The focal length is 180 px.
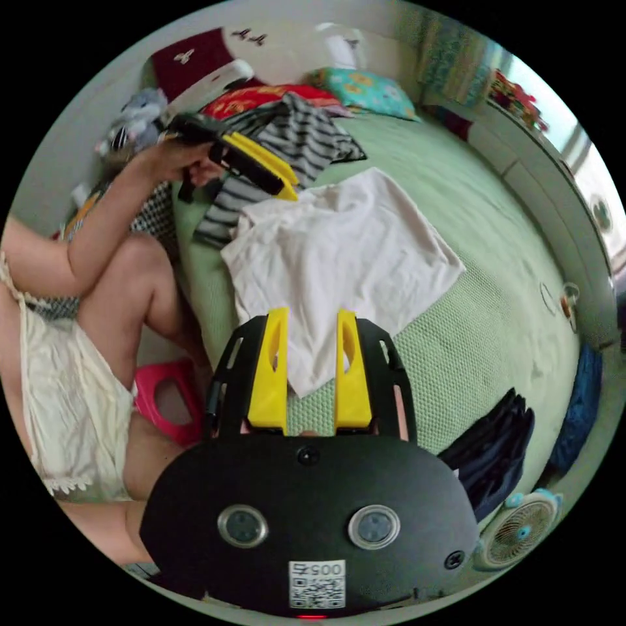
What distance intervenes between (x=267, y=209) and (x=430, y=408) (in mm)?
393

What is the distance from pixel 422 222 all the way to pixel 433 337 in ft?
0.71

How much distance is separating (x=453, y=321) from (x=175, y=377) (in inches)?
32.80

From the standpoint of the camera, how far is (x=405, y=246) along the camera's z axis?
273 millimetres

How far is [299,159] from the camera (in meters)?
0.28

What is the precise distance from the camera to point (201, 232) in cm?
28.1

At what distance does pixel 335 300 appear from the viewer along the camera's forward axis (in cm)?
24.5

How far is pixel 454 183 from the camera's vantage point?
368 mm

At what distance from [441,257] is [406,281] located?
102 mm

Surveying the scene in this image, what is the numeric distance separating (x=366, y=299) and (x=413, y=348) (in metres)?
0.10

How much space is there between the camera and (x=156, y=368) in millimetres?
470

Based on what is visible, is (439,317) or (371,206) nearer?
(439,317)

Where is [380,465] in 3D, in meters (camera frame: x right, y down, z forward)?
(0.020, 0.044, 0.041)

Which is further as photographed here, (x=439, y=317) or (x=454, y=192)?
(x=454, y=192)

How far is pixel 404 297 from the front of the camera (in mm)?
248

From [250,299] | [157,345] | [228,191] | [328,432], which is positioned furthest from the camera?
[157,345]

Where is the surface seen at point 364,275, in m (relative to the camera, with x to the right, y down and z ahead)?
(0.073, -0.061, 0.255)

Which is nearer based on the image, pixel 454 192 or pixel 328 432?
pixel 328 432

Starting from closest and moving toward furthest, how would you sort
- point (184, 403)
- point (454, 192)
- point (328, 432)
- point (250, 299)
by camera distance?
1. point (328, 432)
2. point (250, 299)
3. point (454, 192)
4. point (184, 403)

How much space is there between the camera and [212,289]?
0.26 metres

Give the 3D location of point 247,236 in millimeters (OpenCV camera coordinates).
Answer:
(-106, -127, 259)

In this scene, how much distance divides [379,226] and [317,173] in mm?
180

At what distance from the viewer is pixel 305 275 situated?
0.25 m
